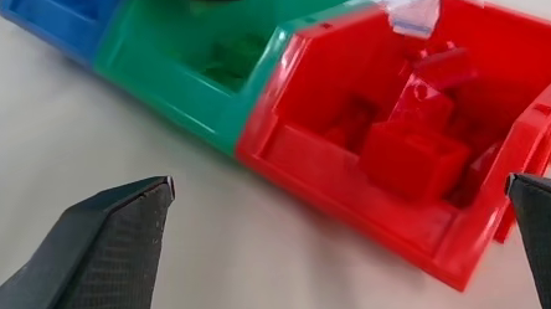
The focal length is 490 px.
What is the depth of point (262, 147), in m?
0.23
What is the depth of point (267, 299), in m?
0.20
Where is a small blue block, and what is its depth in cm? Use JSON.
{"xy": [65, 9], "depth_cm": 29.9}
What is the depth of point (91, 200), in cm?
8.0
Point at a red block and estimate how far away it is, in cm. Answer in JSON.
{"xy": [401, 133], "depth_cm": 19.1}
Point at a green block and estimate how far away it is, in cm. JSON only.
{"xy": [207, 83], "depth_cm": 24.7}
